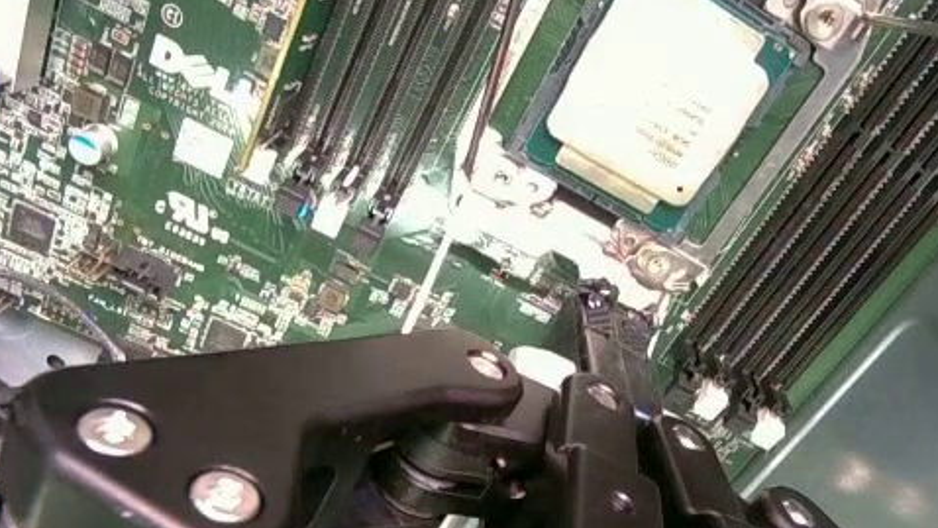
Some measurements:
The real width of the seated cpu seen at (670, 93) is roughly 43 mm.
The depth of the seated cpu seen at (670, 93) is 184 mm.
